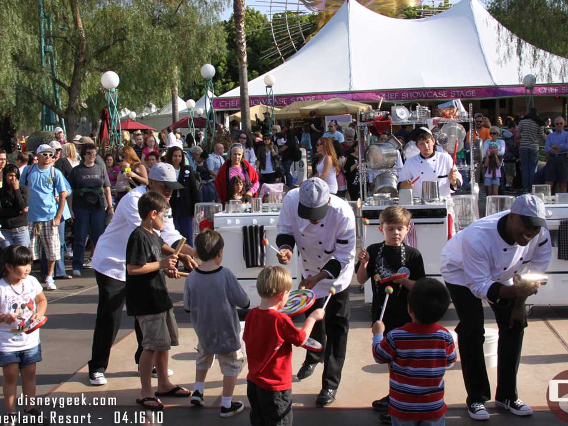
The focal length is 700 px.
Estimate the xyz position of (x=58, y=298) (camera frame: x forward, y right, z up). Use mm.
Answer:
(9155, -2936, -1111)

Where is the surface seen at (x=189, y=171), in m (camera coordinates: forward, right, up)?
(10.19, -1.37, 0.60)

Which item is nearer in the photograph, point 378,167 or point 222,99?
point 378,167

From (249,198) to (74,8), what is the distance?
1565 cm

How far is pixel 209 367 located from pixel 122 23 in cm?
1974

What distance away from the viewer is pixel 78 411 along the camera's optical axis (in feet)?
17.4

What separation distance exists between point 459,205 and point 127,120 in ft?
104

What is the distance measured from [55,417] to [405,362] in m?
2.79

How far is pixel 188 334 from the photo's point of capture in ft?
24.0

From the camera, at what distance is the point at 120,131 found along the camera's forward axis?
19538 mm

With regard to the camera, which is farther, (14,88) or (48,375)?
(14,88)

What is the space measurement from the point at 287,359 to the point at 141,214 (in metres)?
1.65

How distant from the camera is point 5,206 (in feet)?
29.2

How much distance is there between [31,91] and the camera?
873 inches

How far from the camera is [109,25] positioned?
22.9 metres

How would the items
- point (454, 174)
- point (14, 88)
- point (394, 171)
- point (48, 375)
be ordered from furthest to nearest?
1. point (14, 88)
2. point (394, 171)
3. point (454, 174)
4. point (48, 375)

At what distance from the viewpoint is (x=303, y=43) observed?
44.4 metres

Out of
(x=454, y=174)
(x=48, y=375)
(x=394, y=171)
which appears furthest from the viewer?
(x=394, y=171)

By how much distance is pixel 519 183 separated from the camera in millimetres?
18267

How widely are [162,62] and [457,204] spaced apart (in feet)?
56.5

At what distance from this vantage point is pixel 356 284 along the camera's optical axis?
9511 mm

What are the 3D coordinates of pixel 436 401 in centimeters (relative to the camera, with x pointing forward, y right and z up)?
(392, 85, -105)

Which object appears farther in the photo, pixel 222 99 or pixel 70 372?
pixel 222 99
